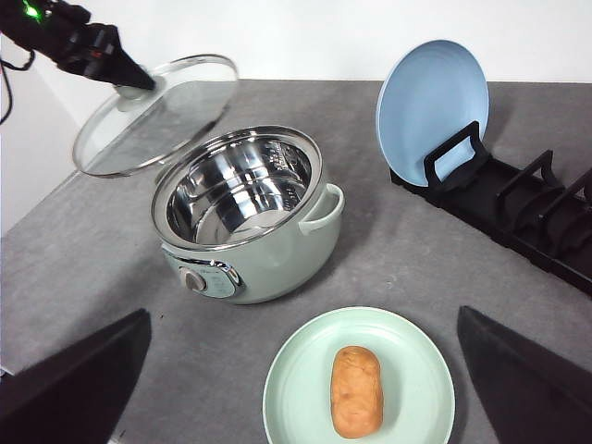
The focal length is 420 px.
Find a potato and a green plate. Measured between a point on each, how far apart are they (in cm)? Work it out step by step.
Potato: at (356, 388), depth ≈ 41.4 cm
Green plate: at (418, 388), depth ≈ 44.2 cm
Difference in the image plane ≈ 6.9 cm
Depth difference = 44.2 − 41.4 = 2.8 cm
Straight-line distance = √(difference in the image plane² + depth difference²) = √(6.9² + 2.8²) = 7.4 cm
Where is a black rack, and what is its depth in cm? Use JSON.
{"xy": [539, 217], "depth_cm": 47.6}
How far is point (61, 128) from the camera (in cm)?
153.5
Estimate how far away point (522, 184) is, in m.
0.58
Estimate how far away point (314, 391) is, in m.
0.47
